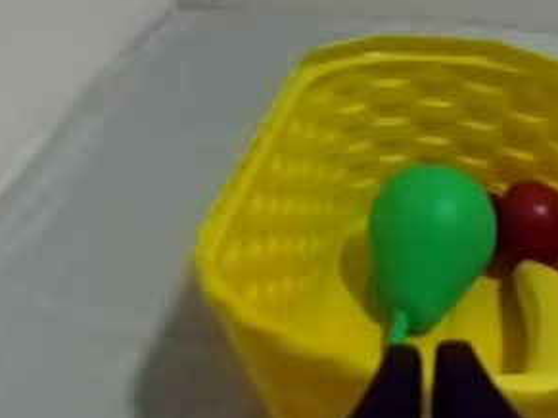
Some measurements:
### What's the depth of the banana @ (543, 321) in this frame (mm)? Number only.
328

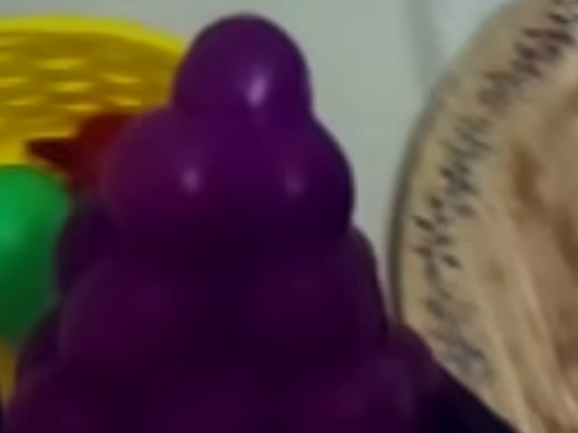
### What's the depth of the spot at pixel (1, 225) in this frame (mm)? Number only.
360

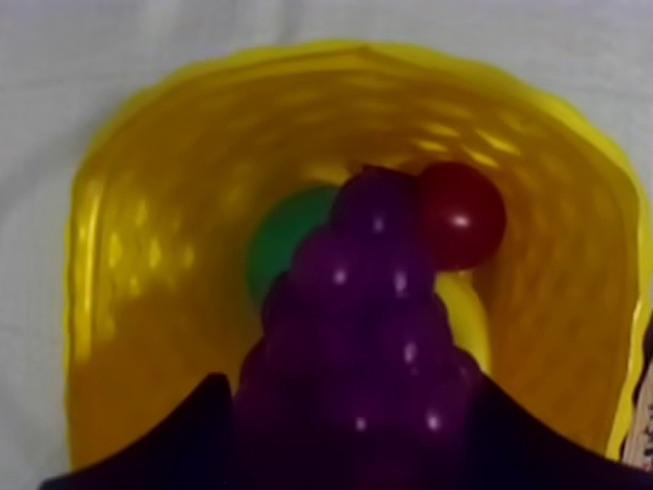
### What's the depth of the small red fruit @ (460, 211) in this frame (mm)? Number only.
186

